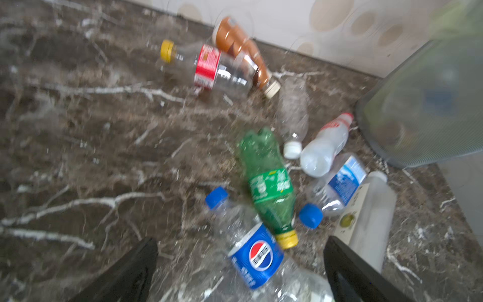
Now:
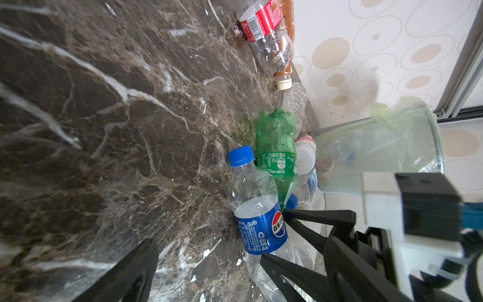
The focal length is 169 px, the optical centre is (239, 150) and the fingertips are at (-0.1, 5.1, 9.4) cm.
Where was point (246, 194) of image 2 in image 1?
[225, 233]
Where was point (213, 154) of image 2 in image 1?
[195, 206]
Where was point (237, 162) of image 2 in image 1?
[215, 204]
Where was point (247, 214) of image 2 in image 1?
[229, 251]
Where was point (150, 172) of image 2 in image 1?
[139, 244]
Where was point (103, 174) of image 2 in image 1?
[110, 257]
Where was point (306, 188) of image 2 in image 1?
[327, 191]
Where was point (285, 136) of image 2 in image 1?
[261, 156]
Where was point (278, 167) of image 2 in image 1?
[259, 192]
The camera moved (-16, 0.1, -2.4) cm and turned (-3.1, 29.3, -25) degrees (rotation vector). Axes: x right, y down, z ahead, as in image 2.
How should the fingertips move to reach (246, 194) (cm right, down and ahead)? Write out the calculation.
Match in image 1: (225, 233)
Lens distortion: small
Without the rotation = (225, 233) rotated by (3.1, -29.3, 25) degrees = (85, 204)
Shift in x = 85 - 246 = -161 px
Pixels from centre = 85 - 239 = -154 px
Depth = (focal length × move right - pixels from centre × move ahead) / shift = (169 × (-16) - (-154) × (-2.4)) / (-161) = (-2704 - 369.6) / (-161) = -3073.6 / (-161) = 19.1 cm
Right of the camera ≈ 0.8 cm
Down from the camera ≈ 4.6 cm
From the fingertips = (right, down, depth) - fingertips = (0.8, 4.6, 19.1) - (-0.1, 5.1, 9.4) = (0.9, -0.5, 9.7) cm
Between the fingers? no
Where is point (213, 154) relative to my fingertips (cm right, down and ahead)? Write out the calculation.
Match in image 1: (195, 206)
Lens distortion: small
Without the rotation = (195, 206) rotated by (3.1, -29.3, 25) degrees = (52, 160)
Shift in x = 52 - 213 = -161 px
Pixels from centre = 52 - 239 = -187 px
Depth = (focal length × move right - pixels from centre × move ahead) / shift = (169 × (-16) - (-187) × (-2.4)) / (-161) = (-2704 - 448.8) / (-161) = -3152.8 / (-161) = 19.6 cm
Right of the camera = (x - centre x) × depth / focal length = (213 - 239) × 19.6 / 169 = -3.0 cm
Down from the camera = (y - centre y) × depth / focal length = (154 - 150) × 19.6 / 169 = 0.5 cm
From the fingertips = (right, down, depth) - fingertips = (-3.0, 0.5, 19.6) - (-0.1, 5.1, 9.4) = (-2.9, -4.6, 10.2) cm
Between the fingers? no
